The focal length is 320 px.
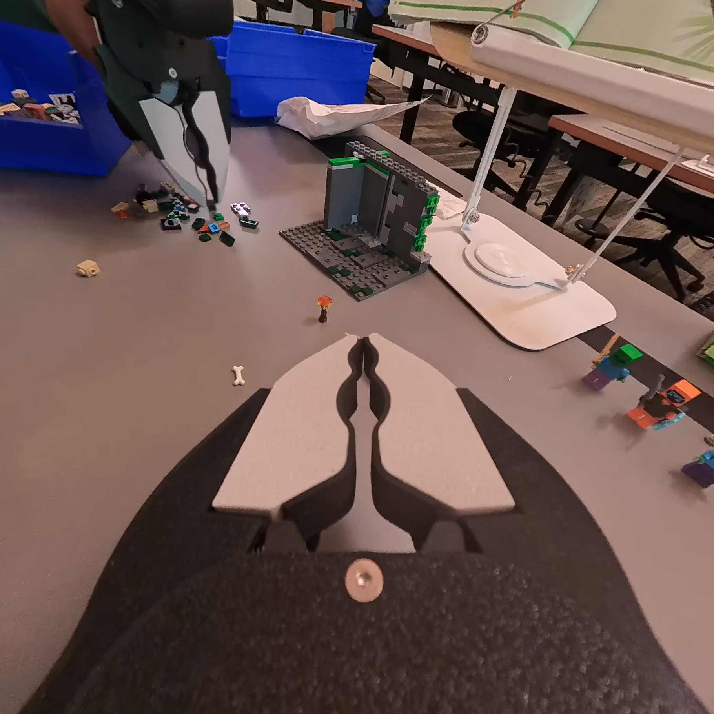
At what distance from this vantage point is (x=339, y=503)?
2.84 inches

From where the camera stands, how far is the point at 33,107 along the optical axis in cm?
39.9

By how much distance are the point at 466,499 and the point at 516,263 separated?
13.79 inches

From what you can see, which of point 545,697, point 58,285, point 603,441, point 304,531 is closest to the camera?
point 545,697

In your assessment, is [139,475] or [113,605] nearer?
[113,605]

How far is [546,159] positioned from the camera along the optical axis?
5.377 feet

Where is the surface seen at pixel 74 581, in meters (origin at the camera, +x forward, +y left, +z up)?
(0.137, 0.120, -0.095)

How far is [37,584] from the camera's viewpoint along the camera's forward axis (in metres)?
0.135

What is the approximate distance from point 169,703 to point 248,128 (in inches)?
26.04

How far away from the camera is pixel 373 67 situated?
182.20 inches

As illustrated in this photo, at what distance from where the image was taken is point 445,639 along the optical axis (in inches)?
1.69

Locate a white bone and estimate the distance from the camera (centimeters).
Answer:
[238, 375], 21.1 centimeters

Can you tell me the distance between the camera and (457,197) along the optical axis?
0.455m

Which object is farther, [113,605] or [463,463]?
[463,463]

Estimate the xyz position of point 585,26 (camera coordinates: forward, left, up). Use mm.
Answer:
(219, -160, 232)

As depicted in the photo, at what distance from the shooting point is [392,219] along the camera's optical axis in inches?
12.51

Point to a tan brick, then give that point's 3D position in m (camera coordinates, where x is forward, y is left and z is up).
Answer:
(88, 268), at (0.251, 0.208, 0.069)

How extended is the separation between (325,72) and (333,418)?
681mm

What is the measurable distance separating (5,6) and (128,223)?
156 millimetres
